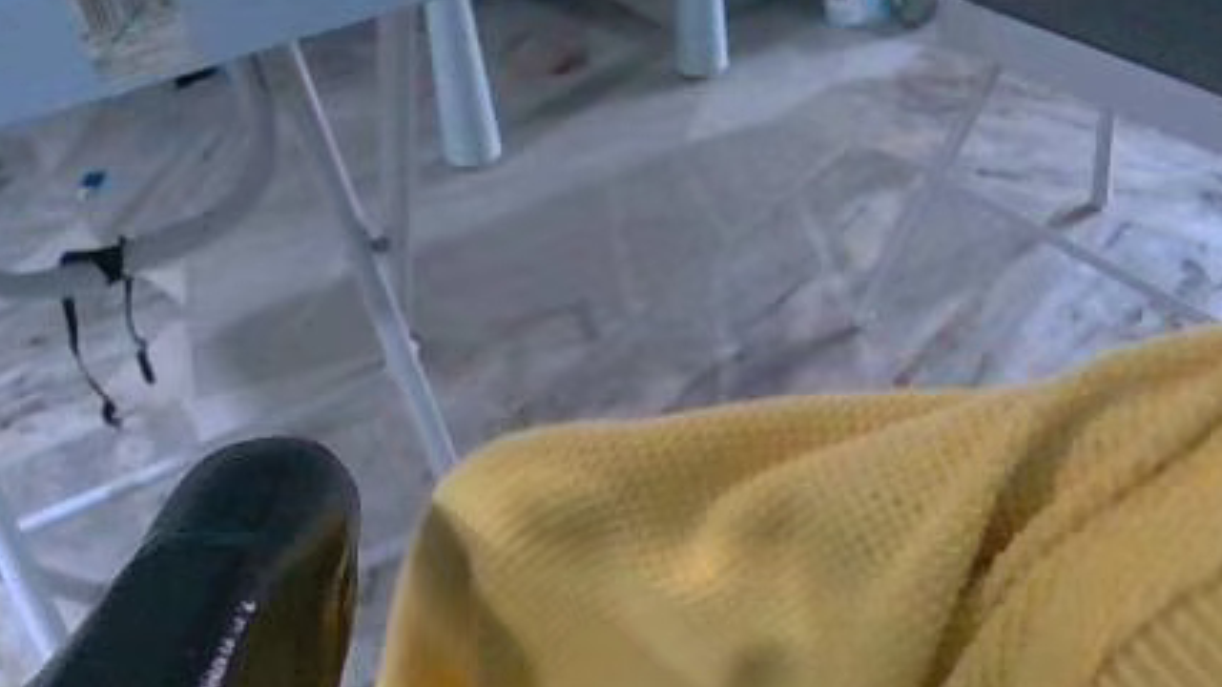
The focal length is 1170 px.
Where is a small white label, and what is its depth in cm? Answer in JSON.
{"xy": [133, 27], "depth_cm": 36.9}
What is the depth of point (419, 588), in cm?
10.7
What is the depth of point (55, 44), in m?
0.360
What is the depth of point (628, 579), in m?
0.095
